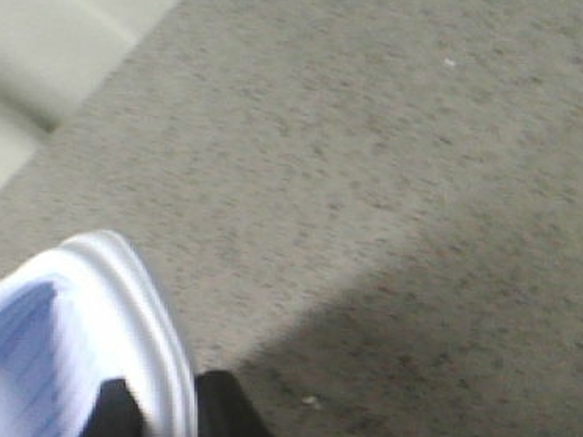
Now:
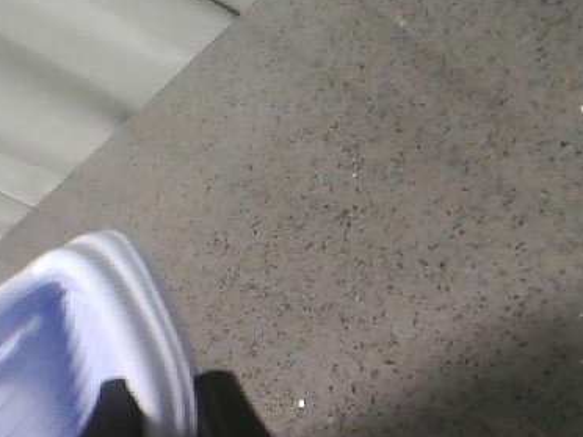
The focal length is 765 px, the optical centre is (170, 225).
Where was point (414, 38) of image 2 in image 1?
hidden
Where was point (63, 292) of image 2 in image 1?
moved
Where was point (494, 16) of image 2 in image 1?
hidden
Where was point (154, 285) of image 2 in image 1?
moved
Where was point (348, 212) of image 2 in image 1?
out of view
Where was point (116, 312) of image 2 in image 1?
moved
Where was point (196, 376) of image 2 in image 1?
on the gripper
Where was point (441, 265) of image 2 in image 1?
out of view
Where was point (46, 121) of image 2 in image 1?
out of view
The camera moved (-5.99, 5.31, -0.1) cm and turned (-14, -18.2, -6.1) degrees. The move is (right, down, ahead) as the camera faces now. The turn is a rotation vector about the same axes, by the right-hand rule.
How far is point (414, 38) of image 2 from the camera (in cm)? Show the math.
Match in image 1: hidden, so can't triangulate
Depth ≈ 44.7 cm
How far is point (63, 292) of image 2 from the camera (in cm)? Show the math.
Match in image 1: it moved, so can't triangulate
Depth ≈ 16.4 cm
